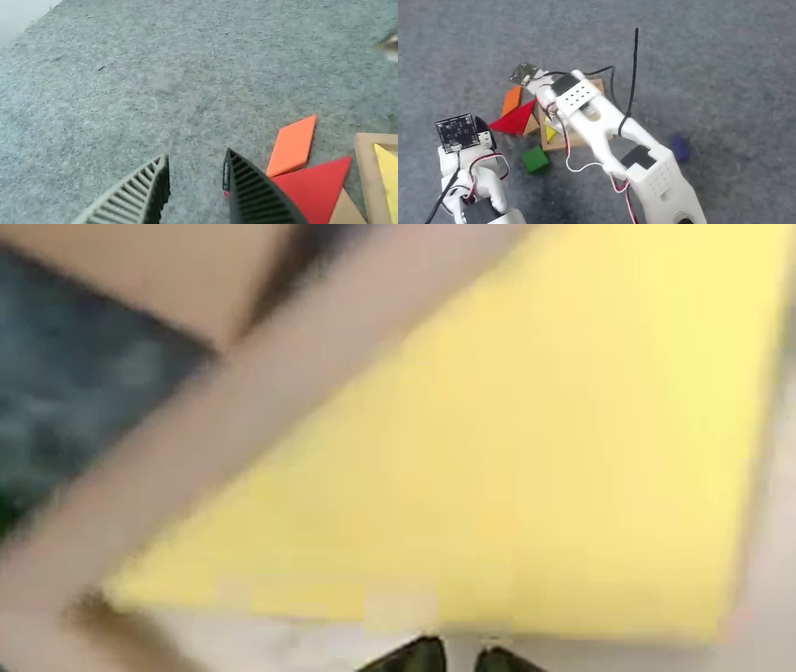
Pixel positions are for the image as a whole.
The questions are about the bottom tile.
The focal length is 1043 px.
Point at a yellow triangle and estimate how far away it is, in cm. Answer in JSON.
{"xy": [563, 440], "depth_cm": 12.1}
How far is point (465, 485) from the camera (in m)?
0.123
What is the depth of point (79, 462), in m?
0.122
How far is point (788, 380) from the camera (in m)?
0.121
